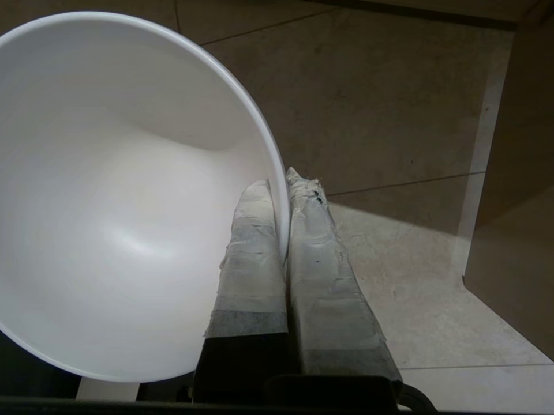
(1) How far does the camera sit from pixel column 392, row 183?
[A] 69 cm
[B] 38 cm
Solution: A
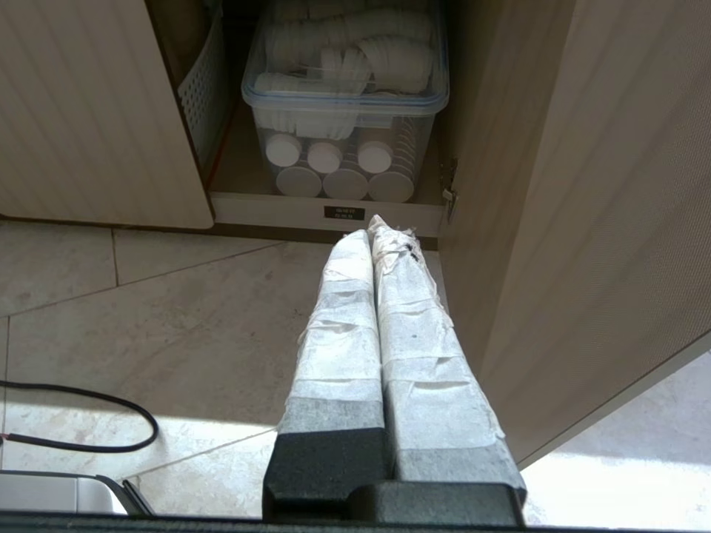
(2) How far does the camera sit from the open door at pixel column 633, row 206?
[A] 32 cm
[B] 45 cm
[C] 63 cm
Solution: A
